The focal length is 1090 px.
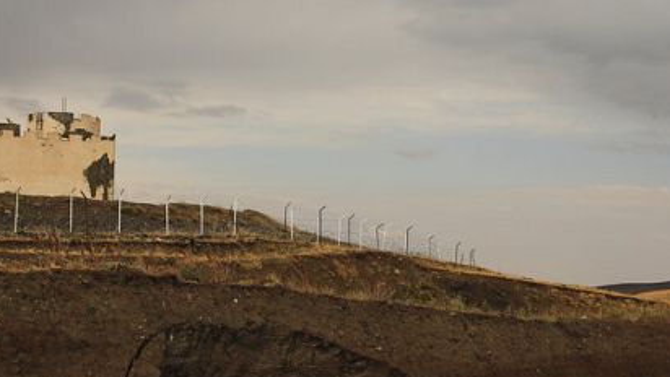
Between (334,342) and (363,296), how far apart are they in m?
5.34

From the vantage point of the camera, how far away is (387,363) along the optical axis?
89.2 feet

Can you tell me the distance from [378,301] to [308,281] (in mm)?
9749

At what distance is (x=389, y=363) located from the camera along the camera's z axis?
89.5 feet

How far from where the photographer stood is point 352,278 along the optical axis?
43520 mm

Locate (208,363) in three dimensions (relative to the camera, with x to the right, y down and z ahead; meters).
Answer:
(-2.90, 4.02, 25.03)

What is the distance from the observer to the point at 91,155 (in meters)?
61.7

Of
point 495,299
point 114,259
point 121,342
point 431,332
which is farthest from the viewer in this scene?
point 495,299

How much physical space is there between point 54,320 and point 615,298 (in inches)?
1394

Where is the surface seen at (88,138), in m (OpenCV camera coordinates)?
(-13.80, -2.75, 61.90)

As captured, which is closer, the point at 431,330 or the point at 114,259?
the point at 431,330

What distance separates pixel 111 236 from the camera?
43.9 metres

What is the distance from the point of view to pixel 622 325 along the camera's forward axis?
34.7m

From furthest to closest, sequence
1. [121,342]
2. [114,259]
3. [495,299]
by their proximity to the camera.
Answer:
1. [495,299]
2. [114,259]
3. [121,342]

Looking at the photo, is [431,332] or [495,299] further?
[495,299]

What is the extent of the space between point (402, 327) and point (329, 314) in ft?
6.69

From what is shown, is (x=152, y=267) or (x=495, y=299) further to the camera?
(x=495, y=299)

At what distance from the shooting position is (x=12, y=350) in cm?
2261

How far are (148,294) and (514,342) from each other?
410 inches

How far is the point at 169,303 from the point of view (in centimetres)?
2676

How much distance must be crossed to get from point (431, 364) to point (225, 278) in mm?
7812

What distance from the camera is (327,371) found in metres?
26.4

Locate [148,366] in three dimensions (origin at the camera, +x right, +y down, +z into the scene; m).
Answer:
(-4.06, 3.89, 23.79)
